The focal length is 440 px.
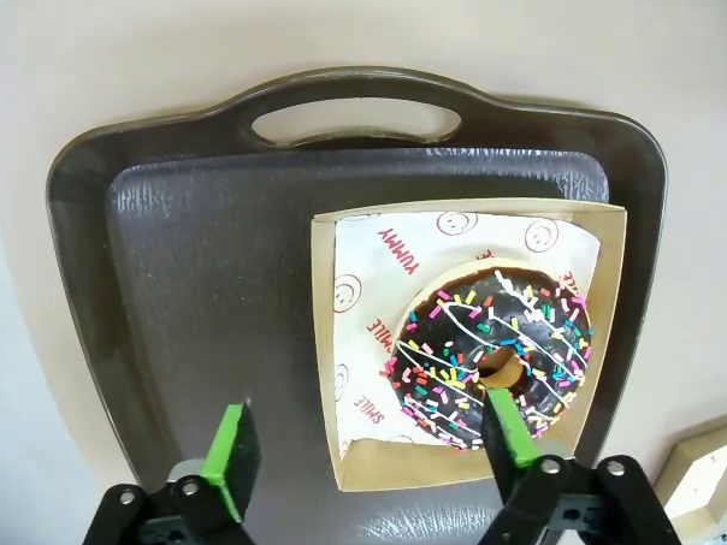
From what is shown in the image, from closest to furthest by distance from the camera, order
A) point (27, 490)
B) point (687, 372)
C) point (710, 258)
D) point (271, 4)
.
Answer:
point (271, 4)
point (710, 258)
point (687, 372)
point (27, 490)

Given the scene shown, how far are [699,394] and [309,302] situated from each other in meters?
0.29

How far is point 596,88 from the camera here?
17.7cm

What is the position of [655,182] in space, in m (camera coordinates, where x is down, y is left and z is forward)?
(-0.042, -0.136, 0.168)

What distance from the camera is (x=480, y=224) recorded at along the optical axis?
0.542 feet

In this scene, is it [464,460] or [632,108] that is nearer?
[632,108]

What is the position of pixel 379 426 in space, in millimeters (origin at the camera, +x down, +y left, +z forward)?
(80, -8, 217)

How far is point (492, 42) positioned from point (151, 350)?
233mm

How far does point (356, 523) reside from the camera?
0.893 ft

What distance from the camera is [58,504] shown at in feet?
0.92

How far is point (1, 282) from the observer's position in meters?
0.20

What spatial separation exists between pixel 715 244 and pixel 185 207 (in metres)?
0.30

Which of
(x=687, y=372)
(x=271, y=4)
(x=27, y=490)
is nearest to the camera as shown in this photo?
(x=271, y=4)

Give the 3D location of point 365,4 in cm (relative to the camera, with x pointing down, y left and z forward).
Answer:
(-11.6, -0.1, 16.4)

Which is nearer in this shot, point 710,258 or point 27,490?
point 710,258

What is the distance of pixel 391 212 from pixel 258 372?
4.64 inches

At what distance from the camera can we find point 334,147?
182mm

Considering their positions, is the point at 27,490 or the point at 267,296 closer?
the point at 267,296

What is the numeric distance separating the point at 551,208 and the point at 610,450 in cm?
21.0

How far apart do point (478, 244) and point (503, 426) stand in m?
0.08

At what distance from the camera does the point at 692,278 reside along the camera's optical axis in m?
0.21

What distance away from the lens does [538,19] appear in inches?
6.53

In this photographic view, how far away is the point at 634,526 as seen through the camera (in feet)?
0.22
